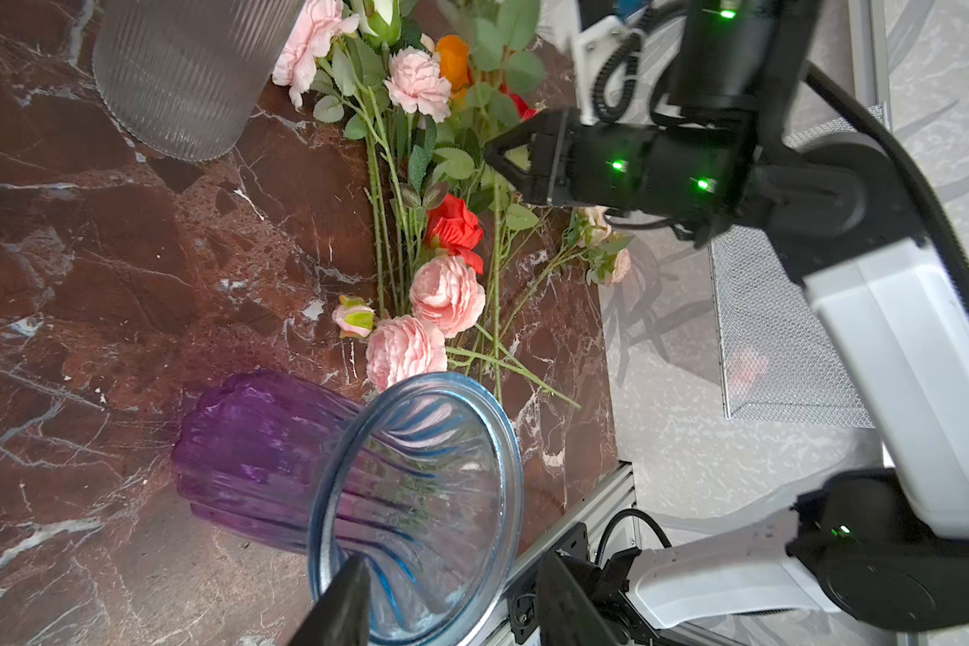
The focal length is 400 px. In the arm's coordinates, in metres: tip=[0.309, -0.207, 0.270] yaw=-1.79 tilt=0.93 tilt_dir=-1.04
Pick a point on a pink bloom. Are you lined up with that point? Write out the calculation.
Pink bloom: at (449, 294)
Spot straight below the gripper: (187, 463)
Error right in the image ≈ 0.148 m
Error up in the image ≈ 0.118 m
Image right, in the arm's axes = (cos(yaw), sin(yaw)) = (cos(-1.79), sin(-1.79)) = (-0.217, -0.976)
Image up, in the arm's axes = (-sin(yaw), cos(yaw)) = (0.976, -0.217)
Move = error right × image right + error up × image up = 0.148 × (-0.217, -0.976) + 0.118 × (0.976, -0.217) = (0.083, -0.170) m
New position = tip + move = (0.309, -0.207) + (0.083, -0.170) = (0.392, -0.377) m
Length of the move = √(0.083² + (-0.170)²) = 0.189 m
Lined up (within 0.02 m)? 0.189 ≥ 0.02, so no
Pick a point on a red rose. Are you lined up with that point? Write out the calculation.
Red rose: at (452, 223)
Spot straight below the gripper: (187, 463)
Error right in the image ≈ 0.196 m
Error up in the image ≈ 0.201 m
Image right, in the arm's axes = (cos(yaw), sin(yaw)) = (cos(-1.79), sin(-1.79)) = (-0.217, -0.976)
Image up, in the arm's axes = (-sin(yaw), cos(yaw)) = (0.976, -0.217)
Move = error right × image right + error up × image up = 0.196 × (-0.217, -0.976) + 0.201 × (0.976, -0.217) = (0.154, -0.235) m
New position = tip + move = (0.309, -0.207) + (0.154, -0.235) = (0.463, -0.442) m
Length of the move = √(0.154² + (-0.235)²) = 0.281 m
Lined up (within 0.02 m)? 0.281 ≥ 0.02, so no
